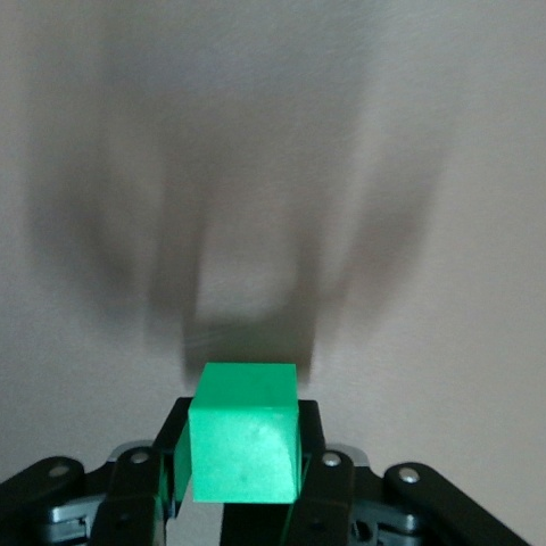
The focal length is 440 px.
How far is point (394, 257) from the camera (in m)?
0.161
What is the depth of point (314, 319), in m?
0.169
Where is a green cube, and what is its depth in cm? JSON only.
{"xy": [243, 408], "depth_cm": 13.1}
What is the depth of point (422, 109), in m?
0.146
